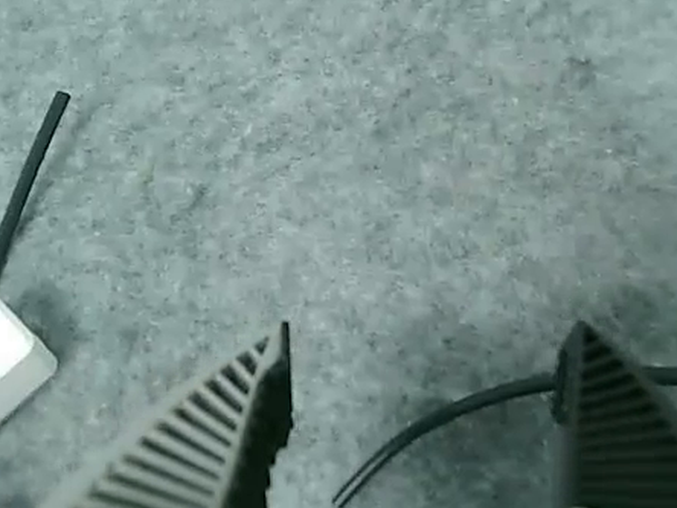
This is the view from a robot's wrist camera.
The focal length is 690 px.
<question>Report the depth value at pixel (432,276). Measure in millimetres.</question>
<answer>193 millimetres</answer>
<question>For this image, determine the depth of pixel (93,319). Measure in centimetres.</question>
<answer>21.1 centimetres</answer>
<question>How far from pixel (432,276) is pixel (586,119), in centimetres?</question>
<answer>6.8 centimetres</answer>
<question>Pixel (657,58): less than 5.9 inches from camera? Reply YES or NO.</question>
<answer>NO</answer>
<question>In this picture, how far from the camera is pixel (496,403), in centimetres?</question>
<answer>17.4 centimetres</answer>
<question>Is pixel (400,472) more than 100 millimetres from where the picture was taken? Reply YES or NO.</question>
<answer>YES</answer>
